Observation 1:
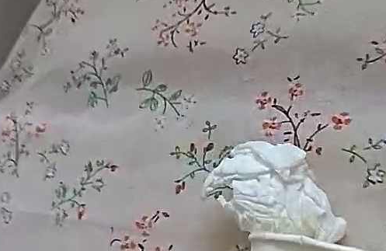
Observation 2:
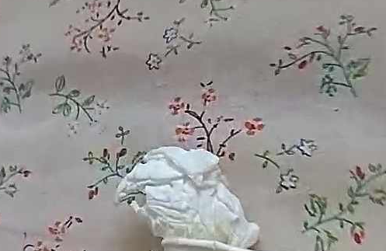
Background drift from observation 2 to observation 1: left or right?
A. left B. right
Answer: B. right
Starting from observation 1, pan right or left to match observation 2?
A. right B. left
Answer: A. right
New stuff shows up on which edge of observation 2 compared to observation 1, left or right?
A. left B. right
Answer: B. right
